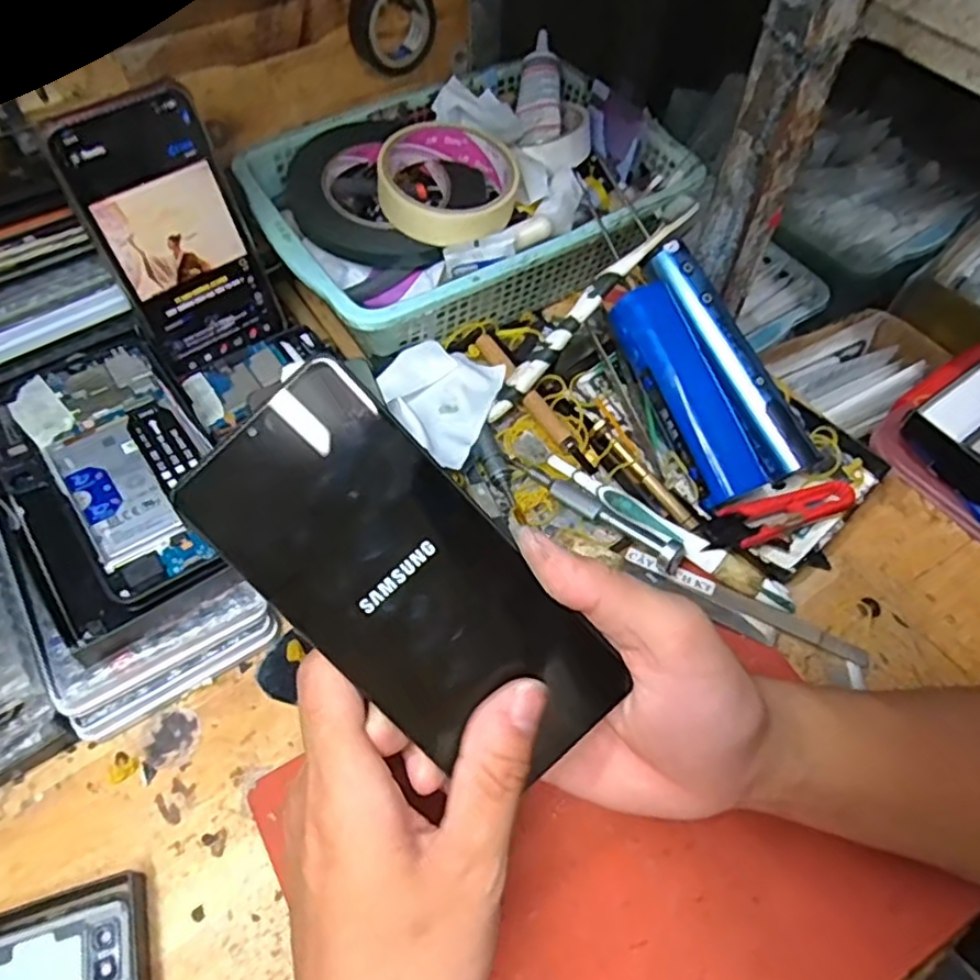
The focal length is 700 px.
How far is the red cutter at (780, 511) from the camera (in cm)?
38.8
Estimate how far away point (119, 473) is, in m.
0.354
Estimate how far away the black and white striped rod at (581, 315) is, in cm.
41.7
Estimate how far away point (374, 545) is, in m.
0.239
